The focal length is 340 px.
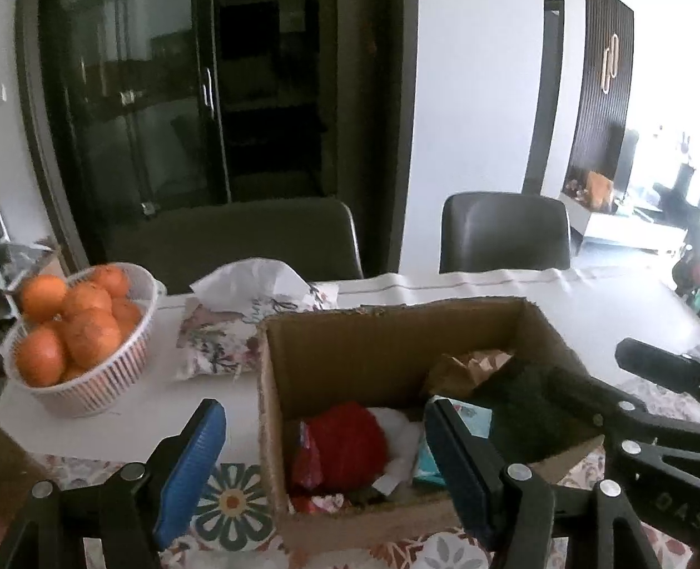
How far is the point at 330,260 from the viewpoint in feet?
1.81

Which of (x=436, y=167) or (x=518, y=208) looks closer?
(x=518, y=208)

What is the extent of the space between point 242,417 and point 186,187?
4.059 feet

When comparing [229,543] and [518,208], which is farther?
[518,208]

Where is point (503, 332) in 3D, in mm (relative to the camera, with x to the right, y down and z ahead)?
(145, 42, 296)

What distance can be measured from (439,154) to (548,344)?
121.7 centimetres

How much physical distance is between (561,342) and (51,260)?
1723mm

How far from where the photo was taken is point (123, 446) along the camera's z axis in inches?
11.23

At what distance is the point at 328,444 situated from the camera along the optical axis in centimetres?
23.9

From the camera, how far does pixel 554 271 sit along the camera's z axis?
2.029 feet

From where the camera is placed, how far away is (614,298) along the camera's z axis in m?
0.56

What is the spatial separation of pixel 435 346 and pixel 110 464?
0.36 meters

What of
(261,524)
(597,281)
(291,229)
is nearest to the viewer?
(261,524)

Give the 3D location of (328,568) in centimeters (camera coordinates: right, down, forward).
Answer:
(-1.4, 23.8, 21.4)

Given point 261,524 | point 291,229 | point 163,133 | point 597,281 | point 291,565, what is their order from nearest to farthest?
1. point 291,565
2. point 261,524
3. point 291,229
4. point 597,281
5. point 163,133

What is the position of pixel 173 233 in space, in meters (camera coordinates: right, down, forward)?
(-0.283, -0.088, 0.499)

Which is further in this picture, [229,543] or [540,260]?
[540,260]

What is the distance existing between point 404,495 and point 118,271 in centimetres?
47.8

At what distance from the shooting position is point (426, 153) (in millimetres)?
1288

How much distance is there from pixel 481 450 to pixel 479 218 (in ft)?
2.02

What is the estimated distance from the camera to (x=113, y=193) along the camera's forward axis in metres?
1.21

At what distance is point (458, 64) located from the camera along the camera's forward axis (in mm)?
1083

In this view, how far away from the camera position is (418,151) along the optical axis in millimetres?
1278
